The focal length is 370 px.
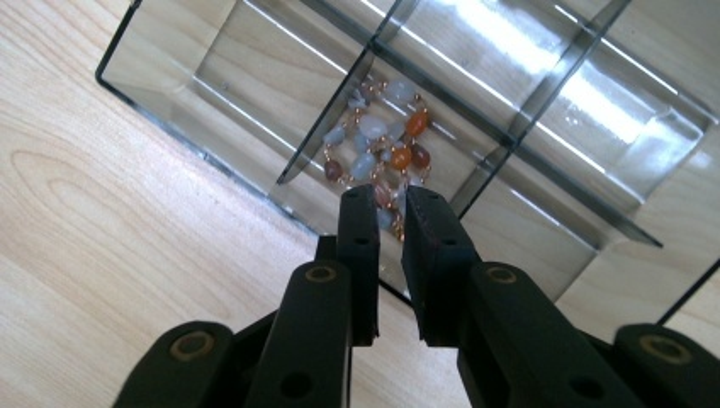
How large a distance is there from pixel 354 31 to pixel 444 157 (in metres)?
0.061

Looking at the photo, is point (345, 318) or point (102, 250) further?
point (102, 250)

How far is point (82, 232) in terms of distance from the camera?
0.171 metres

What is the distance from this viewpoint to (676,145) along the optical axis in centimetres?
14.0

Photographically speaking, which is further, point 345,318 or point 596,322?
point 596,322

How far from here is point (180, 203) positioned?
16.4 centimetres

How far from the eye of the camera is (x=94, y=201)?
16.8 cm

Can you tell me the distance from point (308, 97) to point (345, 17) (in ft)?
0.111

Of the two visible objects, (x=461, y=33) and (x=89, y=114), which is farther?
(x=89, y=114)

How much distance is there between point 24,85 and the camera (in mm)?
164

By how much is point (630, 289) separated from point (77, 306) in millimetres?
250

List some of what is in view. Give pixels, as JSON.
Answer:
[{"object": "clear plastic box", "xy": [168, 106]}, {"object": "bead bracelet", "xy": [379, 153]}]

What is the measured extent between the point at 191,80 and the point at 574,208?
0.166 metres

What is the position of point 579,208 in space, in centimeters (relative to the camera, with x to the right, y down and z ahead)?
(8.8, 0.2, 14.7)

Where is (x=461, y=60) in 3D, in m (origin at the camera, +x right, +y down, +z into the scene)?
(0.039, -0.055, 0.142)

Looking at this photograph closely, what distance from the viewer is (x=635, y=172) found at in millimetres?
143

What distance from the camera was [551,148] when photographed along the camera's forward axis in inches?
5.70

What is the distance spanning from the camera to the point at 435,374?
16.4 cm
